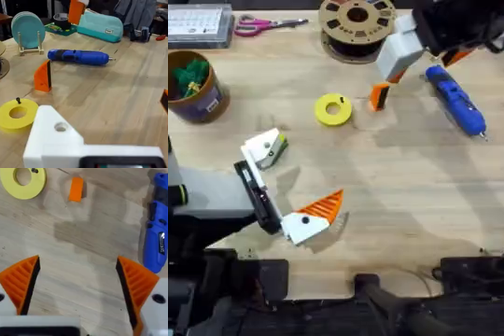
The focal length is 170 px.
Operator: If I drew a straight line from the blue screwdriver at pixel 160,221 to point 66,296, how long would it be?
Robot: About 11.0 inches
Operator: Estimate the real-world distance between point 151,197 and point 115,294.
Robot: About 9.6 inches
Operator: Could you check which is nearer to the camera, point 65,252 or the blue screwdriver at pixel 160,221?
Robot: The blue screwdriver at pixel 160,221
